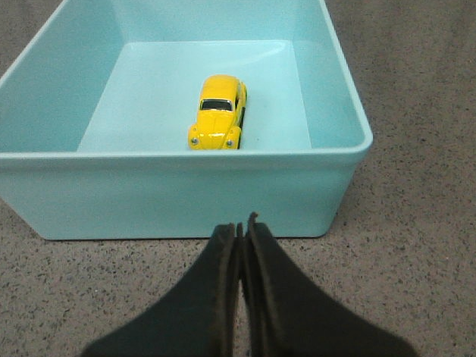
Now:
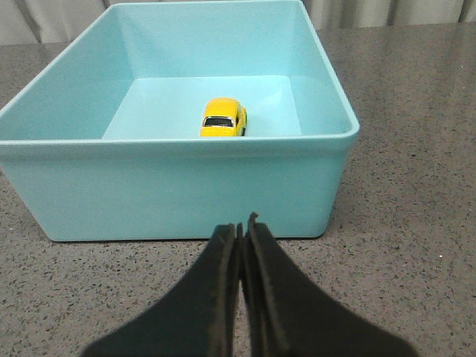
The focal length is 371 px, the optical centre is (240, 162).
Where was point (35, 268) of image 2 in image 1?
[28, 269]
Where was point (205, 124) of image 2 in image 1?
[202, 107]
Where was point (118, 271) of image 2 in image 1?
[114, 273]
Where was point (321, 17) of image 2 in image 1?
out of view
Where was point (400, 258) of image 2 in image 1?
[405, 260]
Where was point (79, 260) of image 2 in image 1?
[74, 260]
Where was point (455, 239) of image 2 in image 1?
[463, 238]
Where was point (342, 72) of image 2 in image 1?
[351, 36]
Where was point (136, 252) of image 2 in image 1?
[132, 251]
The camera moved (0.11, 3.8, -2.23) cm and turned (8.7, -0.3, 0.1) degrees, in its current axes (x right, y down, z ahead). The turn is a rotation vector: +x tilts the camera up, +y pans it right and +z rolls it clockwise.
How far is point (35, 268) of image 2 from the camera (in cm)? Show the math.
Match in image 1: (28, 269)
Lens distortion: small
With the camera's turn undone = (28, 269) rotated by (-8.7, 0.3, -0.1) degrees = (19, 333)
Disparity in y = 333 − 268 = 65 px
Pixels from centre = 333 − 162 = 171 px
Depth = (focal length × move down − pixels from centre × move ahead) / disparity = (371 × 3.8 − 171 × (-2.23)) / 65 = (1409.8 − (-381.33)) / 65 = 1791.13 / 65 = 27.6 cm
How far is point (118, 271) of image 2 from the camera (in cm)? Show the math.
Match in image 1: (114, 273)
Lens distortion: small
With the camera's turn undone = (114, 273) rotated by (-8.7, 0.3, -0.1) degrees = (109, 338)
Disparity in y = 338 − 271 = 67 px
Pixels from centre = 338 − 162 = 176 px
Depth = (focal length × move down − pixels from centre × move ahead) / disparity = (371 × 3.8 − 176 × (-2.23)) / 67 = (1409.8 − (-392.48)) / 67 = 1802.28 / 67 = 26.9 cm
